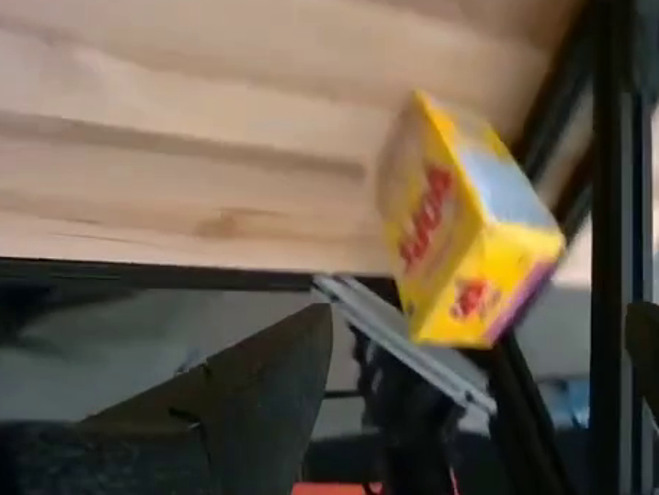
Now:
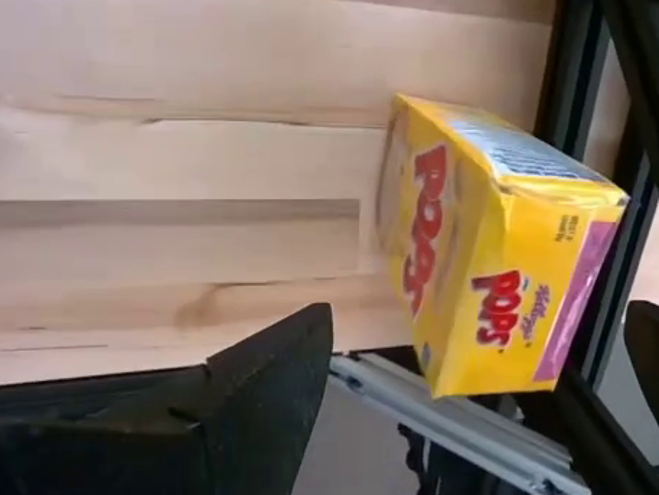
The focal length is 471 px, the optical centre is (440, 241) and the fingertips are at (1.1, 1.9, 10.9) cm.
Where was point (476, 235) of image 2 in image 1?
[461, 255]
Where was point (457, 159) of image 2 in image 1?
[459, 189]
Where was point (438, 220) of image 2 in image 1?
[436, 221]
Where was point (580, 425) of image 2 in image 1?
[502, 365]
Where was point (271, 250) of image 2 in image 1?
[285, 191]
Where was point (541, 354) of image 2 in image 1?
[487, 327]
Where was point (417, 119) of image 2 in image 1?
[431, 131]
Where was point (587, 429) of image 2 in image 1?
[507, 370]
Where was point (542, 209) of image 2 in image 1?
[510, 249]
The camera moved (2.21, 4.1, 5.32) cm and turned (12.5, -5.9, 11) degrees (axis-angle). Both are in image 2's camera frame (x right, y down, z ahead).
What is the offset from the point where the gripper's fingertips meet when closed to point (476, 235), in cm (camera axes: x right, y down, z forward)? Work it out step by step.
In image 1: (461, 255)
Lens distortion: small
With the camera's turn undone = (461, 255) rotated by (-12.5, 5.9, -11) degrees = (524, 351)
Shift in y = 351 - 235 = 116 px
Pixels from centre = 351 - 241 = 110 px
Depth = (focal length × move down - pixels from centre × move ahead) / shift = (471 × 4.1 - 110 × 5.32) / 116 = (1931.1 - 585.2) / 116 = 1345.9 / 116 = 11.6 cm
Right of the camera = (x - centre x) × depth / focal length = (476 - 440) × 11.6 / 471 = 0.9 cm
Down from the camera = (y - centre y) × depth / focal length = (235 - 241) × 11.6 / 471 = -0.1 cm
From the fingertips = (right, down, depth) - fingertips = (0.9, -0.1, 11.6) - (1.1, 1.9, 10.9) = (-0.2, -2.0, 0.7) cm
Between the fingers? maybe
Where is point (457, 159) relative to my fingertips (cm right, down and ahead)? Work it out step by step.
In image 1: (459, 189)
Lens distortion: small
With the camera's turn undone = (459, 189) rotated by (-12.5, 5.9, -11) degrees = (507, 284)
Shift in y = 284 - 159 = 125 px
Pixels from centre = 284 - 241 = 43 px
Depth = (focal length × move down - pixels from centre × move ahead) / shift = (471 × 4.1 - 43 × 5.32) / 125 = (1931.1 - 228.76) / 125 = 1702.34 / 125 = 13.6 cm
Right of the camera = (x - centre x) × depth / focal length = (457 - 440) × 13.6 / 471 = 0.5 cm
Down from the camera = (y - centre y) × depth / focal length = (159 - 241) × 13.6 / 471 = -2.4 cm
From the fingertips = (right, down, depth) - fingertips = (0.5, -2.4, 13.6) - (1.1, 1.9, 10.9) = (-0.6, -4.3, 2.7) cm
Between the fingers? no
